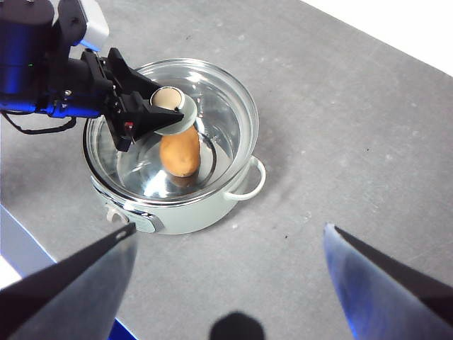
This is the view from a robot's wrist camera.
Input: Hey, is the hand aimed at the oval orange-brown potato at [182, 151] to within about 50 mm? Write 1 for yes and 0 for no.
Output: 0
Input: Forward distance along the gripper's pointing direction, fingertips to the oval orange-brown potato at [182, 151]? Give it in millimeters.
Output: approximately 335 mm
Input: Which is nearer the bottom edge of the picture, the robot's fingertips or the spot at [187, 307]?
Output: the spot at [187, 307]
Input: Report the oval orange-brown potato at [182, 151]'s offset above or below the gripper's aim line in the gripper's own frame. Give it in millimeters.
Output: down 75 mm
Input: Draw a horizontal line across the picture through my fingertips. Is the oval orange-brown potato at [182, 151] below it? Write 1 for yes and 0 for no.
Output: 0
